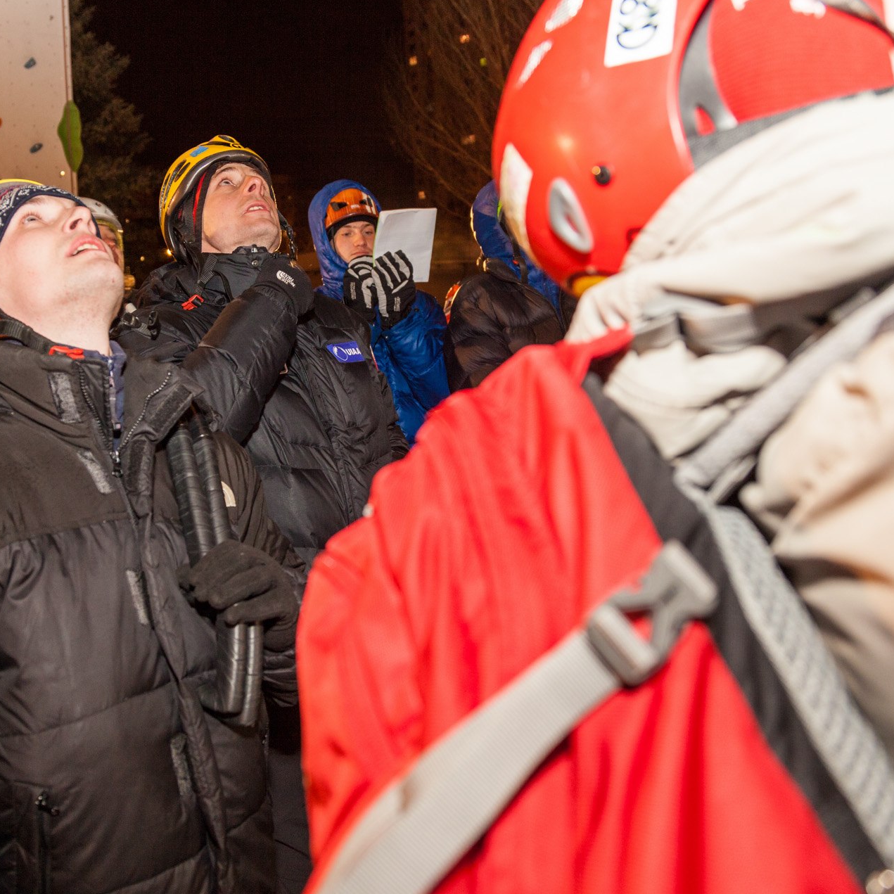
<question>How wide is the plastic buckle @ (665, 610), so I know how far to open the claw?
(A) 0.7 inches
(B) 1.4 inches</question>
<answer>(B) 1.4 inches</answer>
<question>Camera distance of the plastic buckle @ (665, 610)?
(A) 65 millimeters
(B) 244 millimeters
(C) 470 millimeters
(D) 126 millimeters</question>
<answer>(C) 470 millimeters</answer>
